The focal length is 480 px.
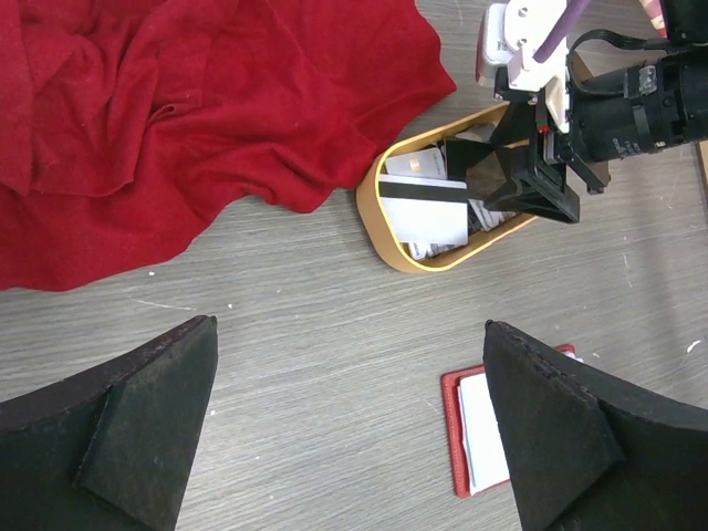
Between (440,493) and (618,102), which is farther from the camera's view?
(440,493)

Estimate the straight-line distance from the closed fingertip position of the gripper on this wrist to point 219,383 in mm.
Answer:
209

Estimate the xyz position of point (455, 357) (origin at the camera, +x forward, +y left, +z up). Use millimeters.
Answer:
(411, -87, -80)

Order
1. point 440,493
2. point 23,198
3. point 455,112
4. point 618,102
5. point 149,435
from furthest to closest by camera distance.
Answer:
point 455,112, point 440,493, point 618,102, point 23,198, point 149,435

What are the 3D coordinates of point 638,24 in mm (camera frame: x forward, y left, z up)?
(570, -344, 290)

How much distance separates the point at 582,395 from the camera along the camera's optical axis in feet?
0.275

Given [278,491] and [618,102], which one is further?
[278,491]

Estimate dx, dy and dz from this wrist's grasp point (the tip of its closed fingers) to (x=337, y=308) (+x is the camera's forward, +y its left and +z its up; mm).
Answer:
(220, 11, -14)

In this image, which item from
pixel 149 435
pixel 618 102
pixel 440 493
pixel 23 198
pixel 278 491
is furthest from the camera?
pixel 440 493

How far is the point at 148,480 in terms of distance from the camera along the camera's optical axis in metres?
0.099

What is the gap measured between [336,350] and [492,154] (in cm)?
21.1

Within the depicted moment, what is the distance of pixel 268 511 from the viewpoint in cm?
33.2

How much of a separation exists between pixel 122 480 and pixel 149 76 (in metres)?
0.274

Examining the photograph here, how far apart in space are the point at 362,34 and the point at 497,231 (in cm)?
19.9

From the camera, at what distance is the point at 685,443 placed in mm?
57

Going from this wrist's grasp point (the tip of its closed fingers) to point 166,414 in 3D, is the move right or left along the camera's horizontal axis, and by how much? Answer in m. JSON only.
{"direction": "left", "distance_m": 0.041}

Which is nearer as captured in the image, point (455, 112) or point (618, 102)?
point (618, 102)

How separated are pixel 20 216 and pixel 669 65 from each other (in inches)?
14.93

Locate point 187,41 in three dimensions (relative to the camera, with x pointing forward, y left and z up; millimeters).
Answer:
(312, 109, 146)

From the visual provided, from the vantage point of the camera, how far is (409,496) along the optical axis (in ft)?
1.248

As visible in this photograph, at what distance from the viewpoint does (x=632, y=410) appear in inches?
2.89

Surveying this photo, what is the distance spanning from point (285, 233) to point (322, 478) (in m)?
0.183

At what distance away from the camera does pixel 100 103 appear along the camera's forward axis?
0.907 ft

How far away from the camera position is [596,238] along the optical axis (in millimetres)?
503

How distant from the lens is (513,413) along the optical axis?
0.119m

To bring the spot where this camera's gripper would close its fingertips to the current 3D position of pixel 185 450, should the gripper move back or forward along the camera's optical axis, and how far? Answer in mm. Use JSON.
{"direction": "back", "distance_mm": 30}

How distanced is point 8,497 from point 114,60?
0.947ft
